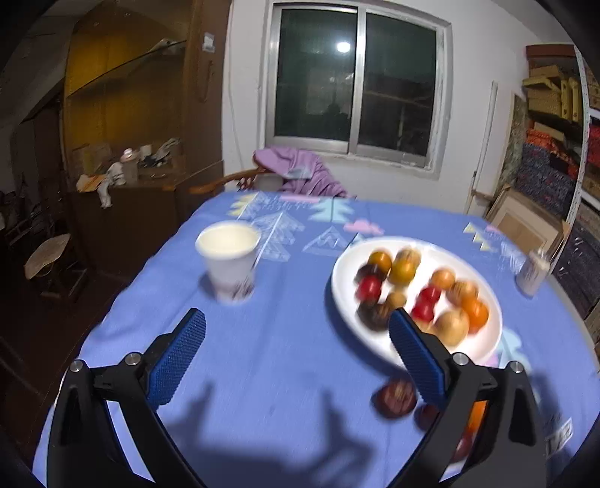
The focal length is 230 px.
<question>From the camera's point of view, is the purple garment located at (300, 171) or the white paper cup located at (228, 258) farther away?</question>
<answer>The purple garment</answer>
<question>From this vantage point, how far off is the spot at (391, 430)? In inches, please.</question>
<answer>Roughly 5.8 inches</answer>
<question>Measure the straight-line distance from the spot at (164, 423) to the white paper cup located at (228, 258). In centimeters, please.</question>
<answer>Roughly 18.0 centimeters</answer>
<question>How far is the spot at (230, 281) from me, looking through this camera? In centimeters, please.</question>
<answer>Roughly 25.4 centimeters</answer>
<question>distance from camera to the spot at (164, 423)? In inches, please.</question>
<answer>Roughly 5.3 inches</answer>
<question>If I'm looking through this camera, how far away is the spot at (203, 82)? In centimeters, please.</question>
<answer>Roughly 86.2 centimeters</answer>
